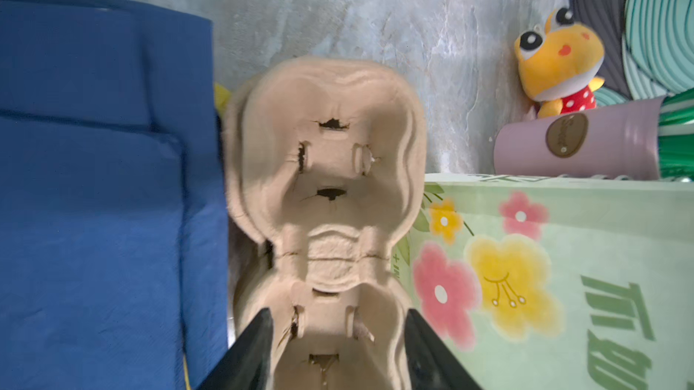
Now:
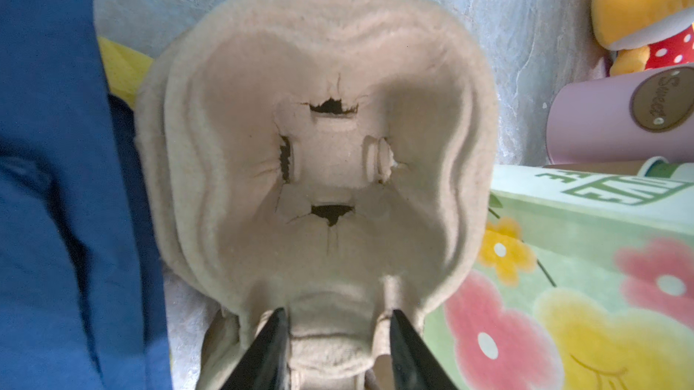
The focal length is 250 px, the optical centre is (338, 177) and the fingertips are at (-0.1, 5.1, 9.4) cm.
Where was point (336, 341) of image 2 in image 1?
[336, 262]
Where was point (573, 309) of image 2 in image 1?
[483, 246]
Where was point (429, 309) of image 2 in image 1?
[394, 241]
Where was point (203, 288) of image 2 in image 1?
[254, 227]
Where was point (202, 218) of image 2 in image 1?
[258, 180]
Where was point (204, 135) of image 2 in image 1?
[265, 131]
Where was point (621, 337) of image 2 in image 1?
[505, 254]
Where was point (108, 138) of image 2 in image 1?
[212, 130]
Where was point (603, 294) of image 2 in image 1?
[495, 232]
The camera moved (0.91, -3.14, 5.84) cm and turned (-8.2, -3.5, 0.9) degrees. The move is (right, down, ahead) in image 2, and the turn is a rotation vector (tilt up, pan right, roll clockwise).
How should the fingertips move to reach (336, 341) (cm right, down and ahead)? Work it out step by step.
Same point in image 1: (336, 262)
Lens distortion: small
Without the rotation = (336, 262) rotated by (8.2, 3.5, -0.9) degrees = (352, 224)
Shift in y = 224 - 341 = -117 px
Pixels from centre = 224 - 177 = 47 px
Depth = (focal length * move down - pixels from centre * move ahead) / shift = (250 * (-3.14) - 47 * 5.84) / (-117) = (-785 - 274.48) / (-117) = -1059.48 / (-117) = 9.1 cm
Right of the camera ~ -0.1 cm
Down from the camera ~ 5.5 cm
From the fingertips = (right, down, depth) - fingertips = (-0.1, 5.5, 9.1) - (-0.1, 5.1, 9.4) = (0.0, 0.4, -0.3) cm
If I closed now, would that point be between the fingertips? yes
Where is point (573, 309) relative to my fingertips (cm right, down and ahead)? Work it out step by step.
Same point in image 1: (483, 246)
Lens distortion: small
Without the rotation = (483, 246) rotated by (8.2, 3.5, -0.9) degrees = (500, 208)
Shift in y = 208 - 309 = -101 px
Pixels from centre = 208 - 177 = 31 px
Depth = (focal length * move down - pixels from centre * move ahead) / shift = (250 * (-3.14) - 31 * 5.84) / (-101) = (-785 - 181.04) / (-101) = -966.04 / (-101) = 9.6 cm
Right of the camera ~ 9.1 cm
Down from the camera ~ 4.7 cm
From the fingertips = (right, down, depth) - fingertips = (9.1, 4.7, 9.6) - (-0.1, 5.1, 9.4) = (9.2, -0.4, 0.2) cm
If I closed now, would that point be between the fingertips? no
